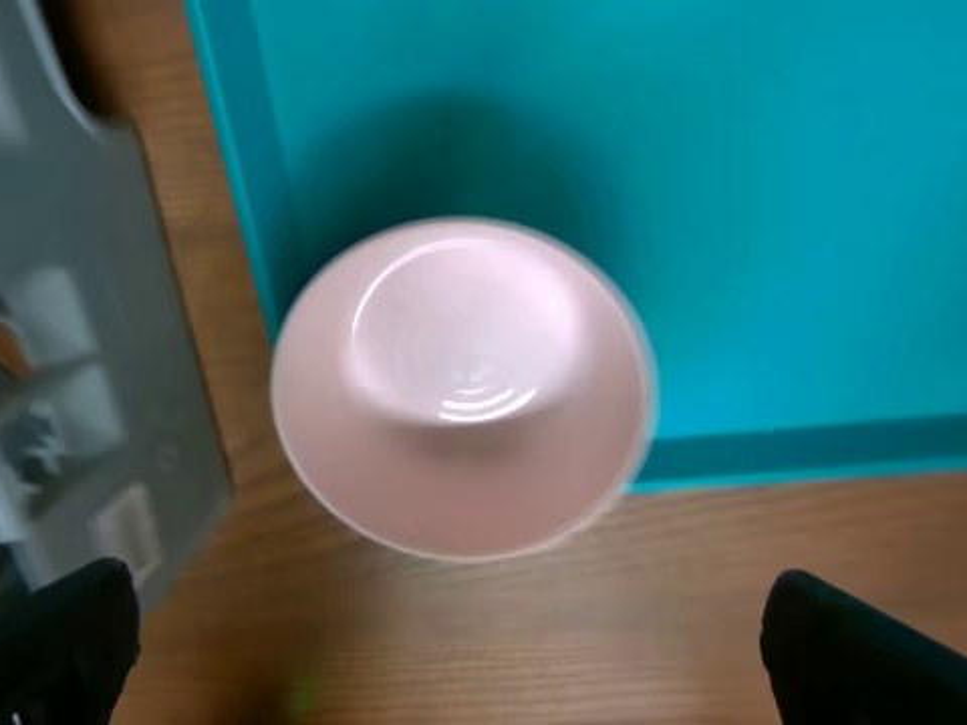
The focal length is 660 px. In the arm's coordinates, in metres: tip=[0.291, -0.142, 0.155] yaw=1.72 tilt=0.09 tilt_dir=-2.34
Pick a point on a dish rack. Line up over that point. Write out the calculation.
Dish rack: pixel (15, 454)
Spot straight below the gripper: (474, 307)
Gap right in the picture ≈ -0.119 m
Gap up in the picture ≈ -0.020 m
Picture right, in the arm's axes = (cos(yaw), sin(yaw)) = (cos(1.72), sin(1.72)) = (-0.149, 0.989)
Picture up, in the arm's axes = (-sin(yaw), cos(yaw)) = (-0.989, -0.149)
Move = gap right * picture right + gap up * picture up = -0.119 * (-0.149, 0.989) + (-0.020) * (-0.989, -0.149) = (0.038, -0.115) m
Goal = tip + move = (0.291, -0.142) + (0.038, -0.115) = (0.329, -0.257) m
Distance to move = sqrt(0.038^2 + (-0.115)^2) = 0.121 m
Lined up already (within 0.02 m)? 0.121 >= 0.02, so no
